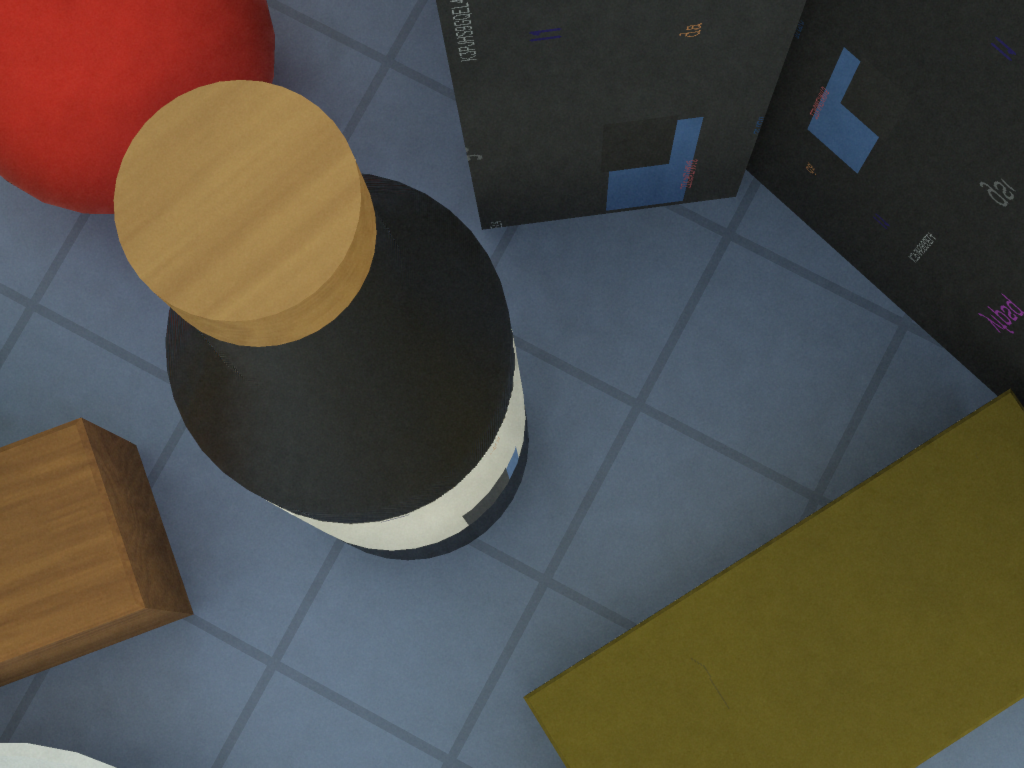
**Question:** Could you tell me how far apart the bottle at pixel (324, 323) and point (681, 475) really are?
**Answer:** 0.223 meters.

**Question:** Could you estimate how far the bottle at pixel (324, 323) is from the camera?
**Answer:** 0.225 meters.

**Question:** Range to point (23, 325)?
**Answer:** 0.447 meters.

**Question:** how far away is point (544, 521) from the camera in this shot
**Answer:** 0.435 meters.

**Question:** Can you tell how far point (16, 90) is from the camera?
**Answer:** 0.387 meters.

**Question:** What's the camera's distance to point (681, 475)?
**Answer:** 0.436 meters.

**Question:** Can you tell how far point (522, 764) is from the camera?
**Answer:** 0.426 meters.

